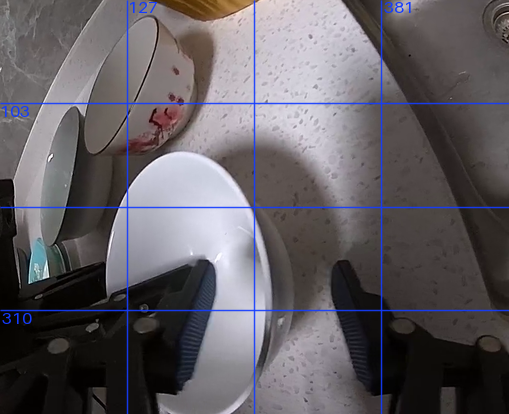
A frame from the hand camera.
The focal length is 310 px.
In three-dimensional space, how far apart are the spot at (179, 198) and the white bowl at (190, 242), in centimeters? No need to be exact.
Roughly 3 cm.
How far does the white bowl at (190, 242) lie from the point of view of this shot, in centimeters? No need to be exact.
Roughly 18 cm.
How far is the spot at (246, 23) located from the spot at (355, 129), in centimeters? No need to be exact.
Roughly 14 cm.
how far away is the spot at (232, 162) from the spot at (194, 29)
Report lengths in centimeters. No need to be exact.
Roughly 17 cm.
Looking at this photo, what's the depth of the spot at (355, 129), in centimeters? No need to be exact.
Roughly 15 cm.
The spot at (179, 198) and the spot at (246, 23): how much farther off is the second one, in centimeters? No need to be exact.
Roughly 5 cm.
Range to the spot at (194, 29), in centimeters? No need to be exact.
Roughly 27 cm.
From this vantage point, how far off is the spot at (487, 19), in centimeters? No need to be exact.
Roughly 28 cm.
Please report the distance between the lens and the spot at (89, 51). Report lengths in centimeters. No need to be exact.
Roughly 42 cm.
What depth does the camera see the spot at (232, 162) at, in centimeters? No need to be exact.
Roughly 20 cm.
